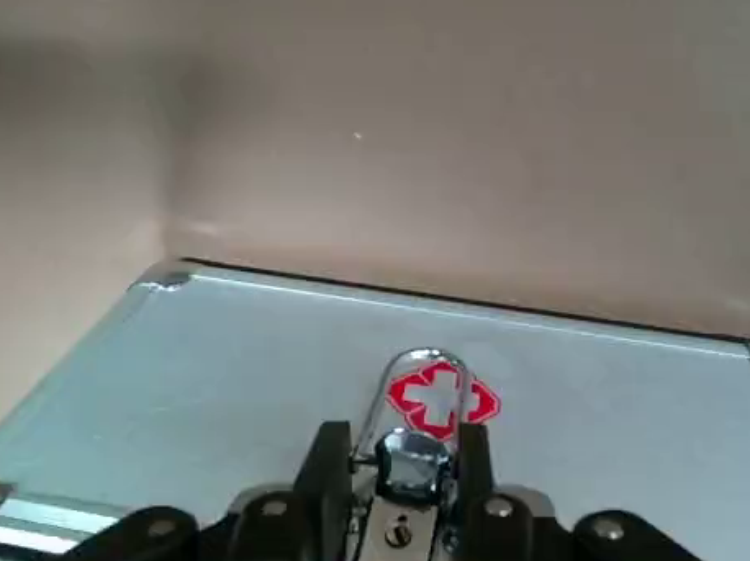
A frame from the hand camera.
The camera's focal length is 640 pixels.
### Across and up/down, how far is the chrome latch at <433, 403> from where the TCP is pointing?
The offset is 0.6 cm right and 0.1 cm up.

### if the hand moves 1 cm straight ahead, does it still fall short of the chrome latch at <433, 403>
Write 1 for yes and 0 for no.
1

